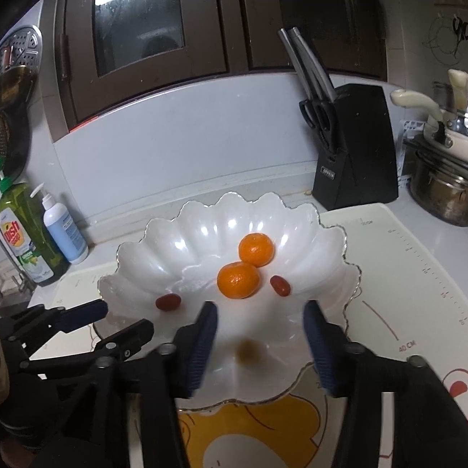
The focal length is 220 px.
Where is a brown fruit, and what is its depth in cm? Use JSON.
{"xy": [281, 286], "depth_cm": 24.7}
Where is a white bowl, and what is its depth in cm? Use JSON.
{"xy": [179, 255], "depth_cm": 31.0}
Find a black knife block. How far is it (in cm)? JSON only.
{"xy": [359, 174], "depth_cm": 33.5}
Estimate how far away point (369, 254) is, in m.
0.299
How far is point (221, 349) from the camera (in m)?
0.211
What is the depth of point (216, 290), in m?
0.272
